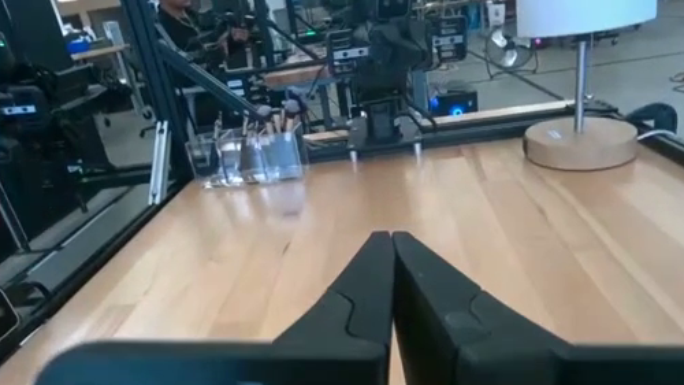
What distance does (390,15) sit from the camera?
0.565 m

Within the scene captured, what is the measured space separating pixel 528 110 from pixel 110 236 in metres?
0.737

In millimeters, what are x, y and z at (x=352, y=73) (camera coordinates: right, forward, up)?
(14, 573, 155)

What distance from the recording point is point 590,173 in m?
0.563

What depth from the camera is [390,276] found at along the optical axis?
8.4 centimetres

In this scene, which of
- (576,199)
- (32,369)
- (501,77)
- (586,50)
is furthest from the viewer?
(501,77)

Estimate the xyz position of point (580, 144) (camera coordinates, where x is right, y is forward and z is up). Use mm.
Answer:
(313, 572, 63)

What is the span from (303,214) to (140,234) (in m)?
0.231

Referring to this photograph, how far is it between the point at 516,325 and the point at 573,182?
0.546 metres

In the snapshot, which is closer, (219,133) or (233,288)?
(233,288)

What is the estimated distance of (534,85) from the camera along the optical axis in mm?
4094

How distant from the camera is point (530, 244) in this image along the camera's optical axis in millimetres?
435

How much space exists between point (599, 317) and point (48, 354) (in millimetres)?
465

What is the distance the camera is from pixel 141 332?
0.406m

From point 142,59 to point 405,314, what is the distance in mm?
748

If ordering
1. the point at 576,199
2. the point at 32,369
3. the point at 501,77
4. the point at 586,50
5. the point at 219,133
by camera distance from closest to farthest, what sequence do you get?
the point at 32,369 → the point at 576,199 → the point at 586,50 → the point at 219,133 → the point at 501,77

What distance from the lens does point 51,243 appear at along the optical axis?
255.5 centimetres

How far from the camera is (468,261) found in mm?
427

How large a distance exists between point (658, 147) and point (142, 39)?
0.772m

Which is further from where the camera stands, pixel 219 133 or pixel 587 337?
pixel 219 133

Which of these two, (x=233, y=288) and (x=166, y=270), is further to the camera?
(x=166, y=270)

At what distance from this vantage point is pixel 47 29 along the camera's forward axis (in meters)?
2.702

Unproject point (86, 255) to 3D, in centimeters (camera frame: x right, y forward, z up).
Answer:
(-31.8, 55.2, -7.8)
